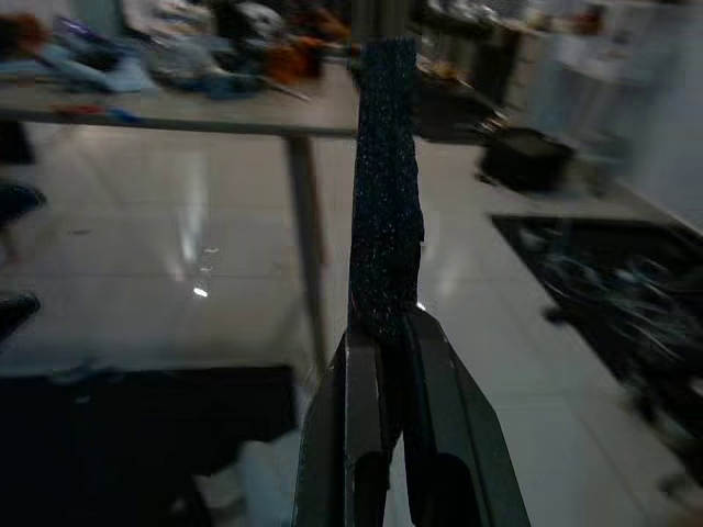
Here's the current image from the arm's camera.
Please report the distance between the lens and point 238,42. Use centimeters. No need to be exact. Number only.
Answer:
92
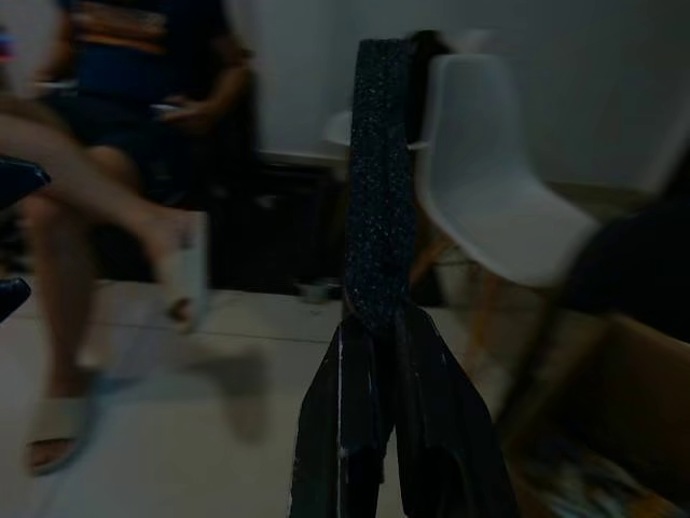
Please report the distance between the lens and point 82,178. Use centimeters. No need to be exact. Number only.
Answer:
86
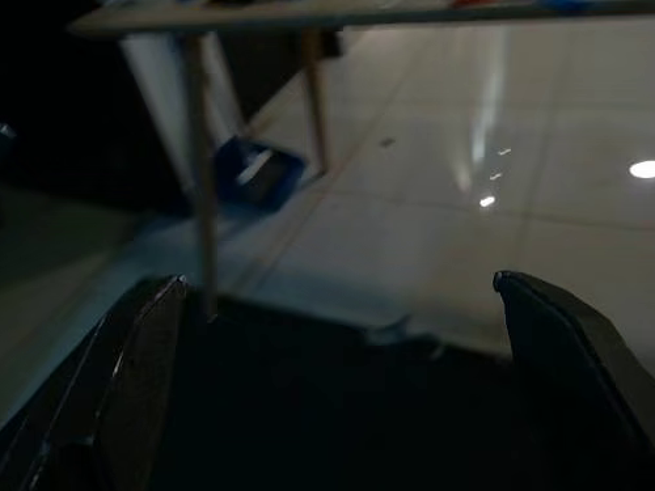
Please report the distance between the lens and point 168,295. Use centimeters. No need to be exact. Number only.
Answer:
9
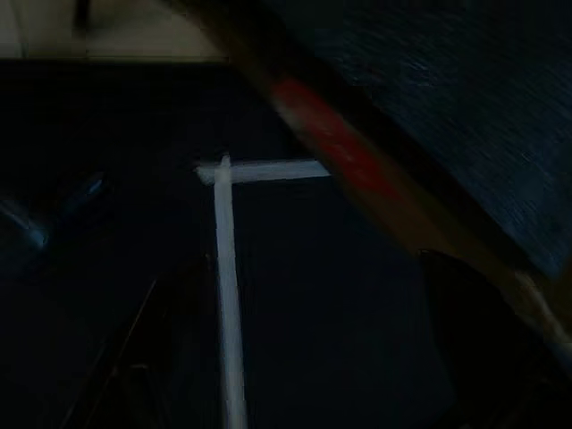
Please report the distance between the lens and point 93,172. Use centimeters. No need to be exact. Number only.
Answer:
62
